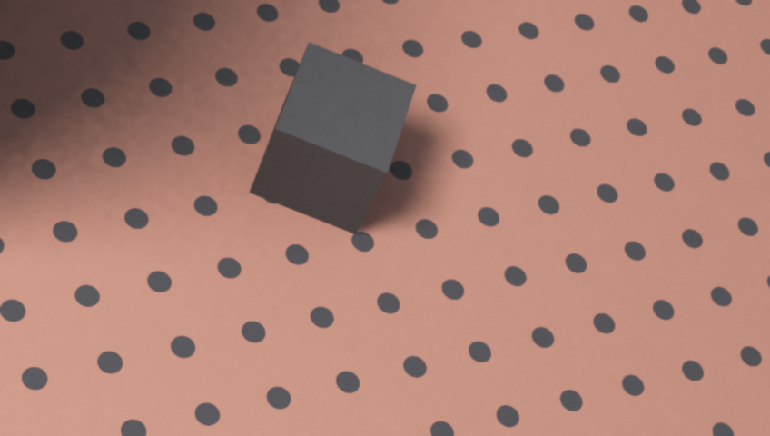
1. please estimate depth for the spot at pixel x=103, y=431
79.6cm
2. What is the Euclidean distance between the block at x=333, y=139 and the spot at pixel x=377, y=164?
2.1cm
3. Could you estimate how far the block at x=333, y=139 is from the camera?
84.0cm
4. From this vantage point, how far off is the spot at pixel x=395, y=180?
90.1cm
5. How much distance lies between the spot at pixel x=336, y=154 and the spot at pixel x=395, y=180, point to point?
6.9cm
